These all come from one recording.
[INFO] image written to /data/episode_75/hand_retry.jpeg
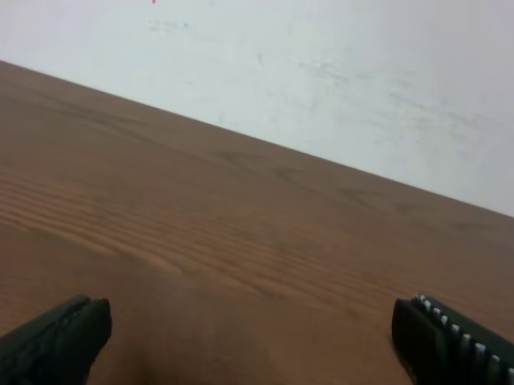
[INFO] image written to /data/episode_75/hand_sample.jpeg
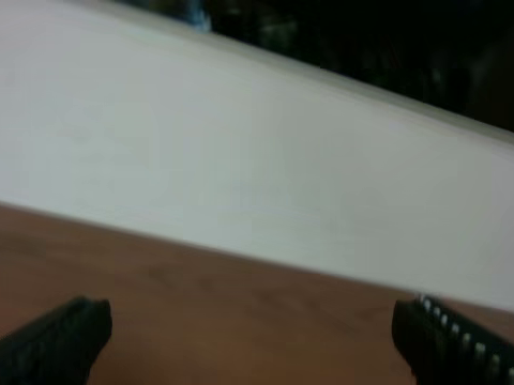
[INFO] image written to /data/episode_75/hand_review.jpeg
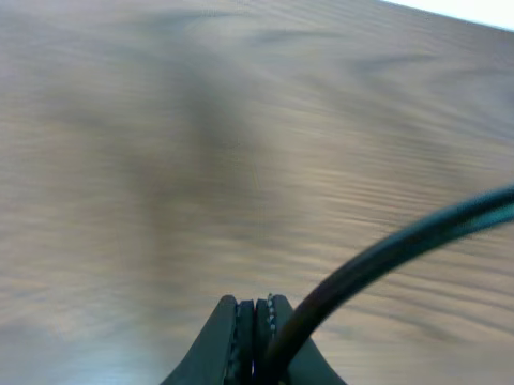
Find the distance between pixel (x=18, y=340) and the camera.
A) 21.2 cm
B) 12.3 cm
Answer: A
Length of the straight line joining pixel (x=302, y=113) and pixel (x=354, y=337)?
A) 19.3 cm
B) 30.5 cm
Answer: A
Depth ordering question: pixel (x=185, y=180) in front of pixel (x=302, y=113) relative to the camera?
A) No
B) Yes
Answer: B
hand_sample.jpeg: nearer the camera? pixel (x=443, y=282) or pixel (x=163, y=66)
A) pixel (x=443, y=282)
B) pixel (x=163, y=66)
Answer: B
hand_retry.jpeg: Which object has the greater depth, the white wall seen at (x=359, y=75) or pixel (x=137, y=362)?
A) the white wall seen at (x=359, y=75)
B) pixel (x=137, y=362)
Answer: A
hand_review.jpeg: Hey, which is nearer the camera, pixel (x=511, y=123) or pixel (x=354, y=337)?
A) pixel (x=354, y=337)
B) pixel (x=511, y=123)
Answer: A
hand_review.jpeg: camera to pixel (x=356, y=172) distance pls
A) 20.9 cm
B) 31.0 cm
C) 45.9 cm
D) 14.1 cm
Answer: B
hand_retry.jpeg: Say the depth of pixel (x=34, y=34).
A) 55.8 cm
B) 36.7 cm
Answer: A
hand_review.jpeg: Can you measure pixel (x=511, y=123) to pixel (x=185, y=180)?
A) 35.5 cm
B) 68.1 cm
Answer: A
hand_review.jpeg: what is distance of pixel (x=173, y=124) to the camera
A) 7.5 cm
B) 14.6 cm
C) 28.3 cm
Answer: C
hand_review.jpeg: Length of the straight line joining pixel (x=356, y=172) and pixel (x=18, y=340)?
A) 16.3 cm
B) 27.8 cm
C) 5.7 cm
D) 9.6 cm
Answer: B
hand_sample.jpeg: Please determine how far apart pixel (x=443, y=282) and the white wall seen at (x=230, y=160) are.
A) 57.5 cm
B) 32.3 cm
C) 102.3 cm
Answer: A
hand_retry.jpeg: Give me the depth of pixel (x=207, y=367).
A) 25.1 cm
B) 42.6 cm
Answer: A
